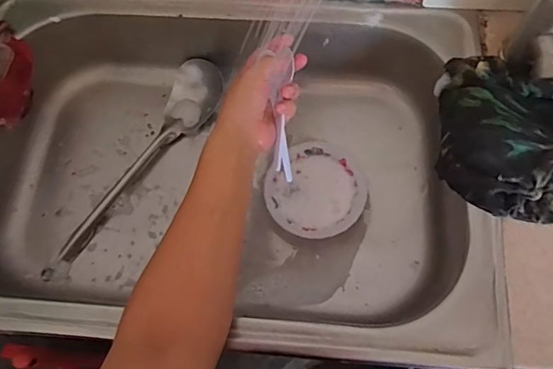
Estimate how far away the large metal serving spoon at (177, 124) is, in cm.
61.8
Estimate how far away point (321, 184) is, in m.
0.588
